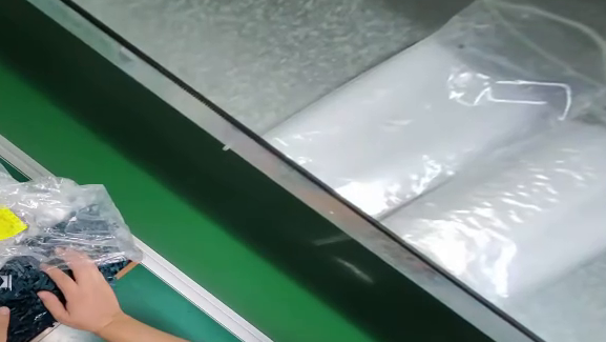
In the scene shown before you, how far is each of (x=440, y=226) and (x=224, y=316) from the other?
39.1cm

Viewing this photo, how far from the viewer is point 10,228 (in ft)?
1.005

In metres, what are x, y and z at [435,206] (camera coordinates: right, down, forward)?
(0.102, 0.045, 0.411)

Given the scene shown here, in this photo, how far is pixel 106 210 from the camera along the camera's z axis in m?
0.434

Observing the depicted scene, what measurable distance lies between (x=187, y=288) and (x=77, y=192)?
0.327 meters

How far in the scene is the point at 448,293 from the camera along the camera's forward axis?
0.418m

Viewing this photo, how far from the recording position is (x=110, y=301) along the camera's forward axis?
1.275 feet

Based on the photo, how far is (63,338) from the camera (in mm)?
404

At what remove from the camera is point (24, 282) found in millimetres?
327

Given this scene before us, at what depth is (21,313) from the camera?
12.65 inches

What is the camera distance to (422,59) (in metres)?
0.413

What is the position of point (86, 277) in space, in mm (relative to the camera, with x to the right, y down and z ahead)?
(-220, 159, 360)

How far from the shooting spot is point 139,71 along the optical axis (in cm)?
33.7

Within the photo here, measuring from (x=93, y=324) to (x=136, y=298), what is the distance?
0.602 ft

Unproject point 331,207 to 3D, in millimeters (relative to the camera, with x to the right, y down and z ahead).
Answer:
(31, 43, 385)
